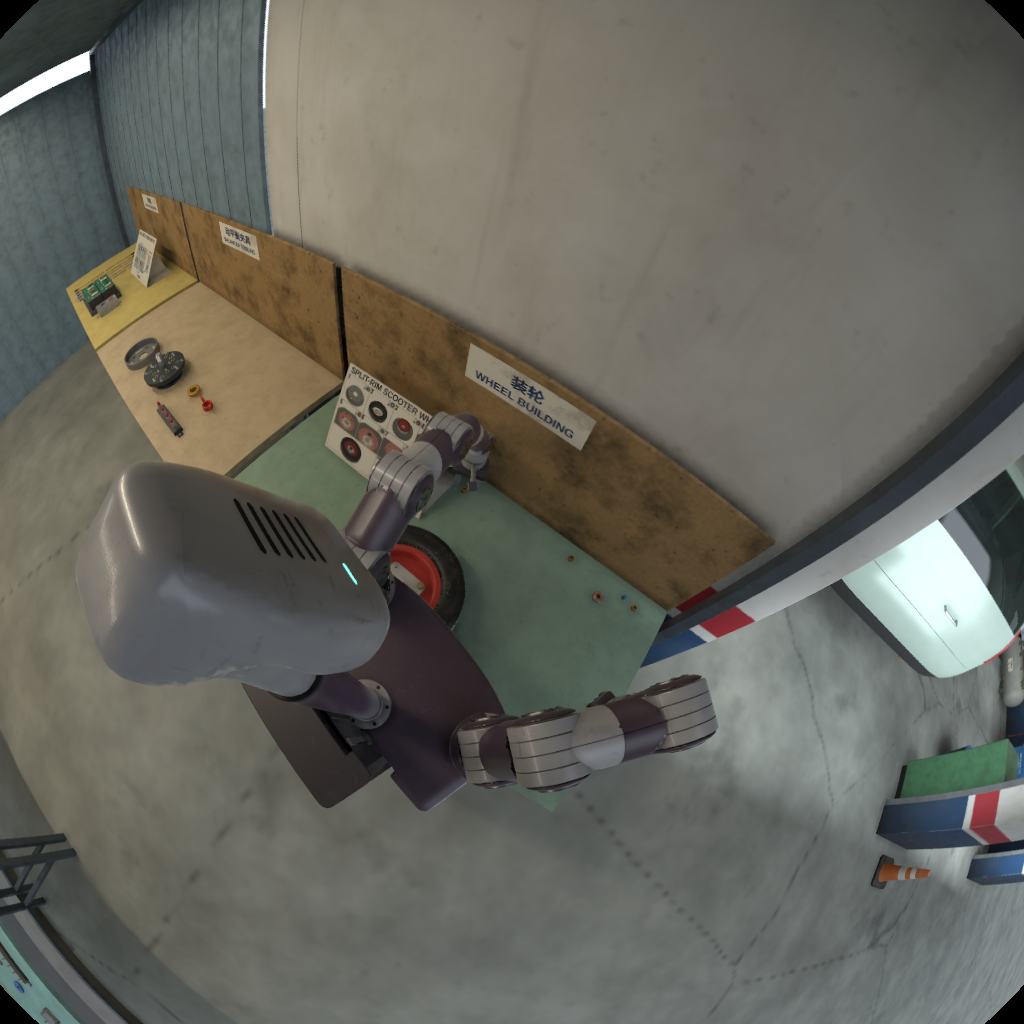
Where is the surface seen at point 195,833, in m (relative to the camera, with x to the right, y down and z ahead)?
(-1.450, 1.473, 1.122)

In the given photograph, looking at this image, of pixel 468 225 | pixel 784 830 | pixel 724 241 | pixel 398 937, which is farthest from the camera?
pixel 784 830

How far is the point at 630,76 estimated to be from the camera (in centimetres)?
38.1

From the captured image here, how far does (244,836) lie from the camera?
120.0 cm

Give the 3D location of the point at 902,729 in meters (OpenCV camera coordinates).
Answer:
(3.227, 1.797, 2.053)

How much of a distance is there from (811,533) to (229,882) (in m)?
2.540

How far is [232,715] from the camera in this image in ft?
4.826

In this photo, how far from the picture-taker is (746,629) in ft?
7.352

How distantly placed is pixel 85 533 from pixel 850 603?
4526 millimetres

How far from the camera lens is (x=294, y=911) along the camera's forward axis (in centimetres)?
107.0

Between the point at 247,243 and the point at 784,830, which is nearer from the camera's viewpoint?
the point at 247,243

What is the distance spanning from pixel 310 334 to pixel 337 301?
28.8 centimetres

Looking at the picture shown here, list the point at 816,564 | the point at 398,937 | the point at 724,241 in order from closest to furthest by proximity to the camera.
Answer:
the point at 724,241
the point at 816,564
the point at 398,937

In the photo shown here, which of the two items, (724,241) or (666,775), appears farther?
(666,775)

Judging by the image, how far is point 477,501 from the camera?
1303 millimetres

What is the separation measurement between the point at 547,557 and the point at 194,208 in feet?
7.231

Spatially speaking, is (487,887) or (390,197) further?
(487,887)

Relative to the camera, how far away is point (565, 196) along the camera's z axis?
61.2cm

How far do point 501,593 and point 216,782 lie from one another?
1.650m

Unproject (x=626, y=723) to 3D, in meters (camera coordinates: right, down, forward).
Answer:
(0.129, 0.239, 0.422)

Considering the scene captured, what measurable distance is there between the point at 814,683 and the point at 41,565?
16.704ft

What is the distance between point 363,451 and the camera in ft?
4.018

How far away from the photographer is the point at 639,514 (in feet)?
3.397
